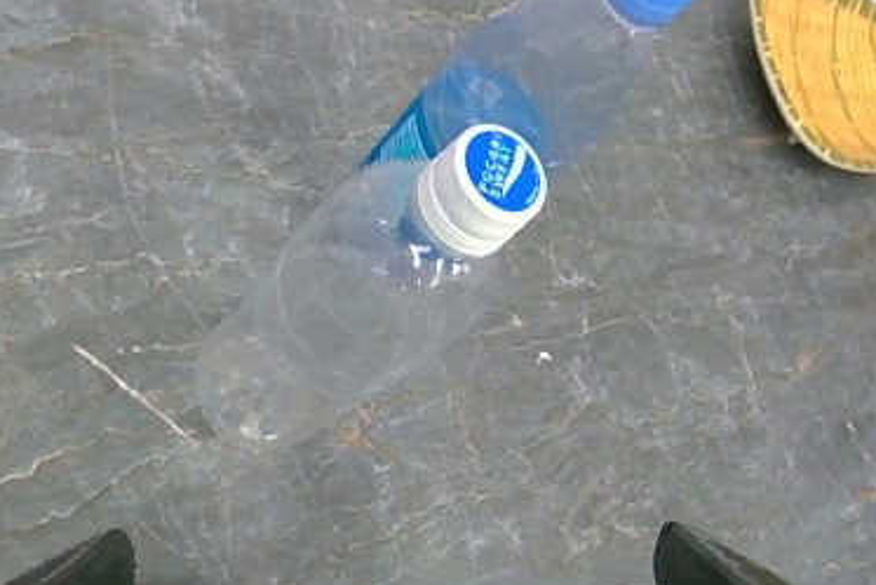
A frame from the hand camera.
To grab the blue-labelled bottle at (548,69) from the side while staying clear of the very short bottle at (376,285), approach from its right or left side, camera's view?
Right.

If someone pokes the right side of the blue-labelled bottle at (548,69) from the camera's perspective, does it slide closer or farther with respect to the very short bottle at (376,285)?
Closer.

